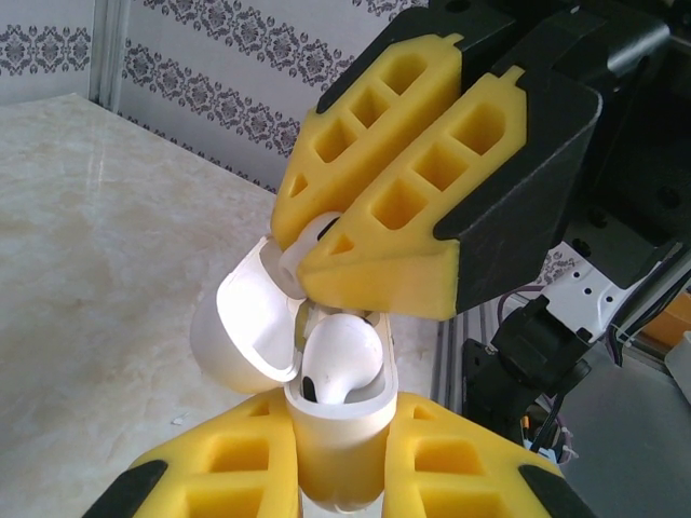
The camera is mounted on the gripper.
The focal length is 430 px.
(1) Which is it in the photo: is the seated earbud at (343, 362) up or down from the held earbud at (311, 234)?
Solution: Down
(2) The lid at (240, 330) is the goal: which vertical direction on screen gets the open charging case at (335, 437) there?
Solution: Up
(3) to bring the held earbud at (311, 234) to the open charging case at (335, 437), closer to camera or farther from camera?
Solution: Closer
